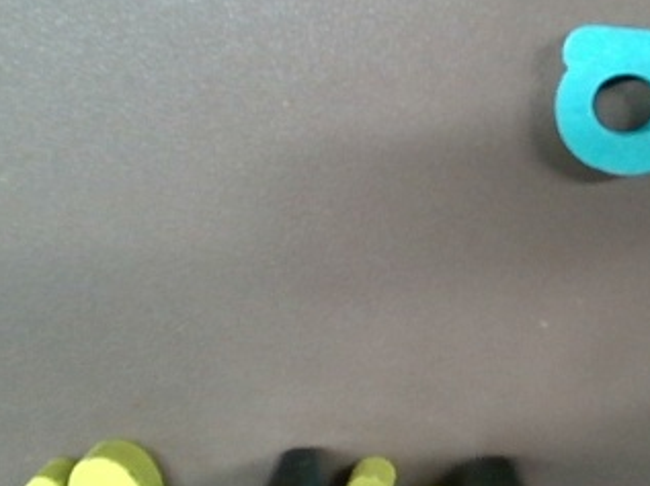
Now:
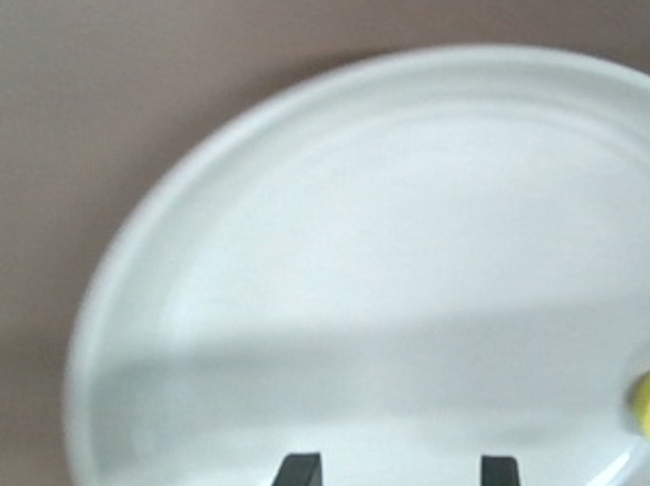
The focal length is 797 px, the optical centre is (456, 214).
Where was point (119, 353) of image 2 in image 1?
out of view
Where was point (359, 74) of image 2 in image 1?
out of view
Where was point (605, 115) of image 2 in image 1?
out of view
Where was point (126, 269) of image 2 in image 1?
out of view
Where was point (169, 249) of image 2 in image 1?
out of view
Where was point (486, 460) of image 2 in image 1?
on the gripper
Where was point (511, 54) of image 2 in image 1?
out of view
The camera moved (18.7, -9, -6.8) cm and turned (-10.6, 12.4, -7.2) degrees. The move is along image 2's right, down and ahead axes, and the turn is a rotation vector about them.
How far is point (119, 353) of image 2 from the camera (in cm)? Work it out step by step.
In image 1: out of view, so can't triangulate
Depth ≈ 19.3 cm
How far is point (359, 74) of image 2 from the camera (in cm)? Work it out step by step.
In image 1: out of view, so can't triangulate
Depth ≈ 17.9 cm
